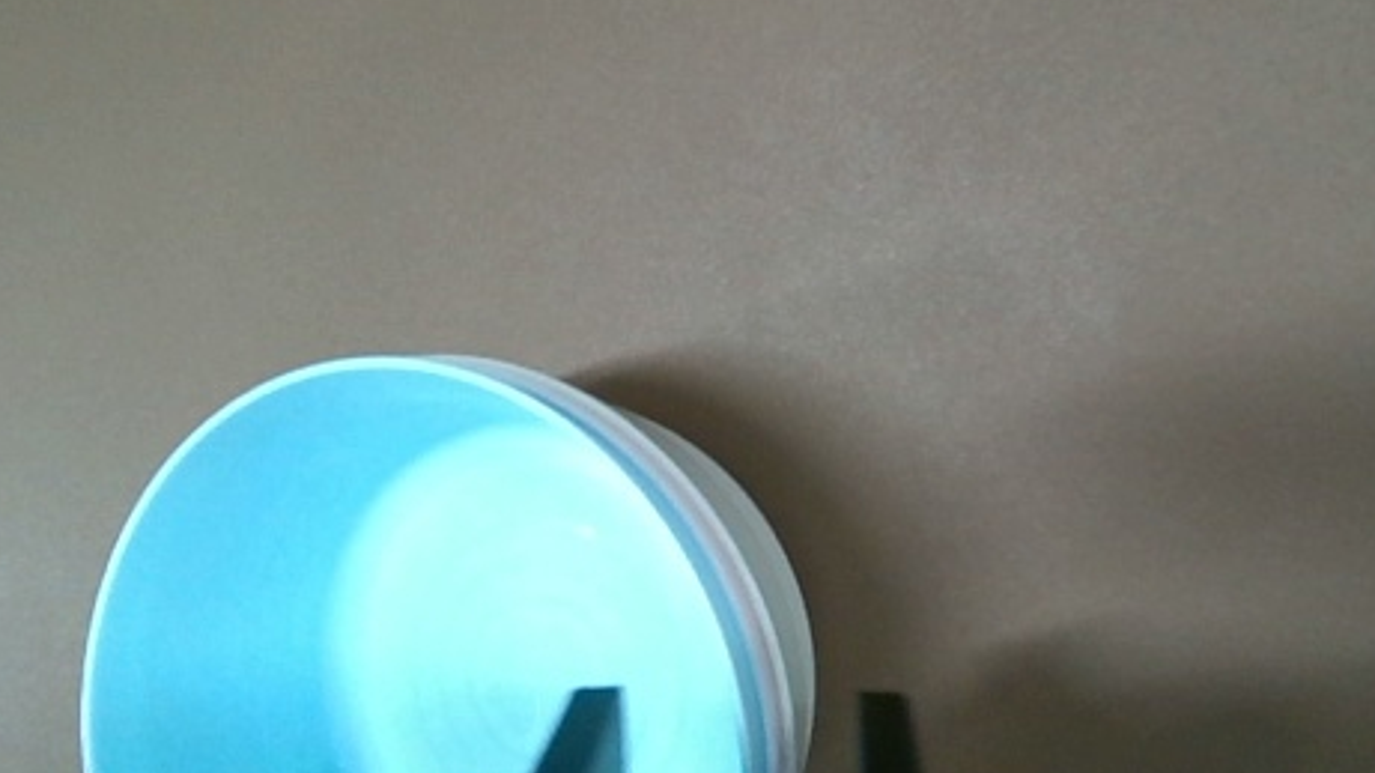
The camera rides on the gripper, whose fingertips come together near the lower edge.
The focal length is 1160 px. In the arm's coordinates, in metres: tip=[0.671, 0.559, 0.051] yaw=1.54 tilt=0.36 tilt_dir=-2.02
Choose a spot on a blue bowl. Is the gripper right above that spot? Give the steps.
Blue bowl: pixel (395, 631)
Where the gripper would land: (742, 759)
Error right in the image ≈ -0.088 m
Error up in the image ≈ 0.004 m
Image right, in the arm's axes = (cos(yaw), sin(yaw)) = (cos(1.54), sin(1.54)) = (0.031, 1.000)
Image up, in the arm's axes = (-sin(yaw), cos(yaw)) = (-1.000, 0.031)
Move = error right × image right + error up × image up = -0.088 × (0.031, 1.000) + 0.004 × (-1.000, 0.031) = (-0.007, -0.088) m
Target = tip + move = (0.671, 0.559) + (-0.007, -0.088) = (0.664, 0.471) m
Distance to move = √((-0.007)² + (-0.088)²) = 0.088 m
Lined up (within 0.02 m)? 0.088 ≥ 0.02, so no
